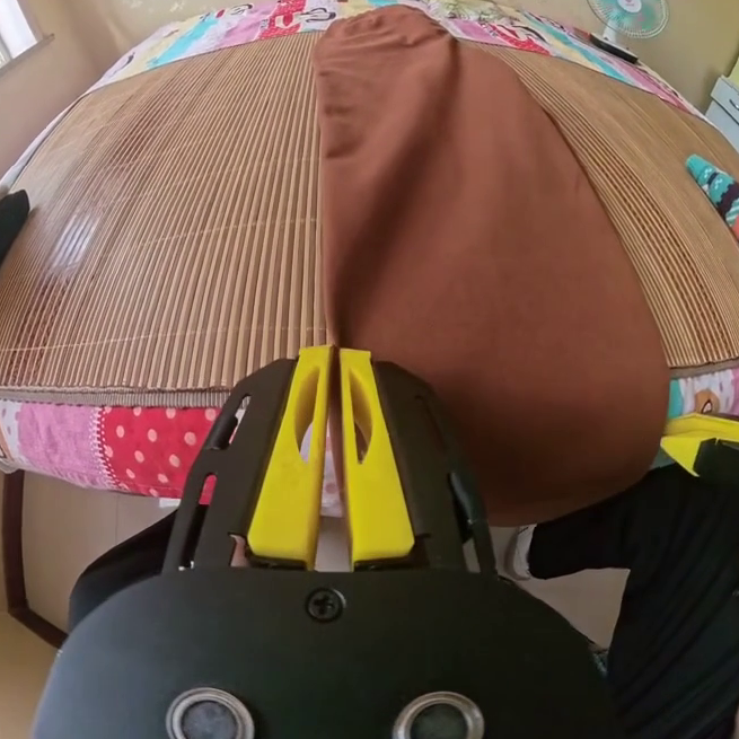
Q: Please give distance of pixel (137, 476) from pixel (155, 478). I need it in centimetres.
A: 1.7
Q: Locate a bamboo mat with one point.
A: (155, 234)
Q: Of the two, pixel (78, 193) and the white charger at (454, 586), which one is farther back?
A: Can't see any white charger.
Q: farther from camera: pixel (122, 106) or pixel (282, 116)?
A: pixel (122, 106)
